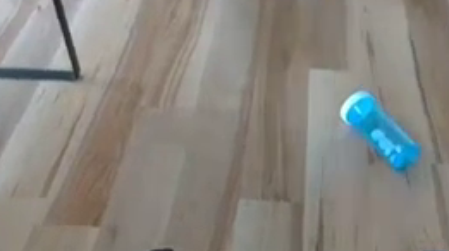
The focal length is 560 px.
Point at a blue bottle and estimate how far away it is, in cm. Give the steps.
Pixel: (381, 134)
Edge pixels: (347, 97), (414, 164)
Apparent span = √((414 - 347)² + (164 - 97)²) = 95 px
True span ≈ 6.9 cm
Distance from the camera = focal length · true span / apparent span = 560 · 6.9 / 95 = 40.7 cm
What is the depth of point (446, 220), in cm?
36.7
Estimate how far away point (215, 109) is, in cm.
44.2
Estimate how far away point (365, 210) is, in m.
0.374
